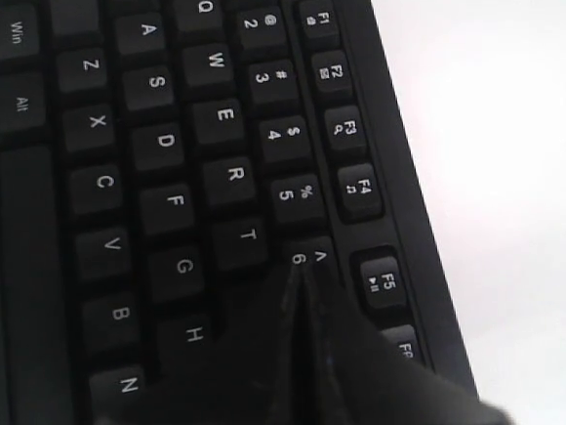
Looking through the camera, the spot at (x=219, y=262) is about 13.8 cm away.
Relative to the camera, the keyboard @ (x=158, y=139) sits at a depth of 14.5 cm.
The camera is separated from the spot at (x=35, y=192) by 14.2 cm.
